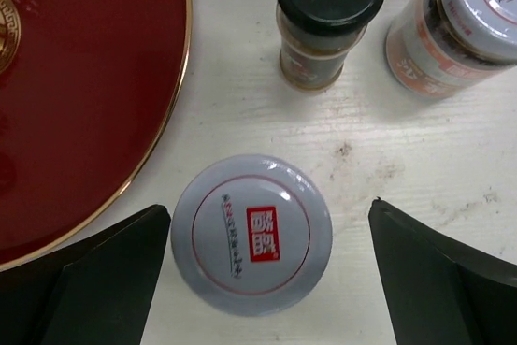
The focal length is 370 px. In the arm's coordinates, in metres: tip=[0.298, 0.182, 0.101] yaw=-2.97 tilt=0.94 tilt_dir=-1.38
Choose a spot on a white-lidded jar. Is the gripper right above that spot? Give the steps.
White-lidded jar: at (495, 6)
Going straight down, the gripper lands at: (267, 211)
Error right in the image ≈ 0.091 m
Error up in the image ≈ 0.080 m
Image right, in the arm's axes = (cos(yaw), sin(yaw)) = (cos(-2.97), sin(-2.97)) = (-0.985, -0.171)
Image up, in the arm's axes = (-sin(yaw), cos(yaw)) = (0.171, -0.985)
Move = error right × image right + error up × image up = 0.091 × (-0.985, -0.171) + 0.080 × (0.171, -0.985) = (-0.076, -0.094) m
Goal = tip + move = (0.298, 0.182) + (-0.076, -0.094) = (0.222, 0.088) m
Length of the move = √((-0.076)² + (-0.094)²) = 0.121 m
Lined up (within 0.02 m)? 0.121 ≥ 0.02, so no
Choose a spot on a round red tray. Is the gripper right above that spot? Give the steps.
Round red tray: at (86, 15)
Going straight down, the gripper lands at: (267, 211)
Error right in the image ≈ -0.120 m
Error up in the image ≈ 0.121 m
Image right, in the arm's axes = (cos(yaw), sin(yaw)) = (cos(-2.97), sin(-2.97)) = (-0.985, -0.171)
Image up, in the arm's axes = (-sin(yaw), cos(yaw)) = (0.171, -0.985)
Move = error right × image right + error up × image up = -0.120 × (-0.985, -0.171) + 0.121 × (0.171, -0.985) = (0.139, -0.099) m
Goal = tip + move = (0.298, 0.182) + (0.139, -0.099) = (0.437, 0.083) m
Length of the move = √(0.139² + (-0.099)²) = 0.171 m
Lined up (within 0.02 m)? 0.171 ≥ 0.02, so no
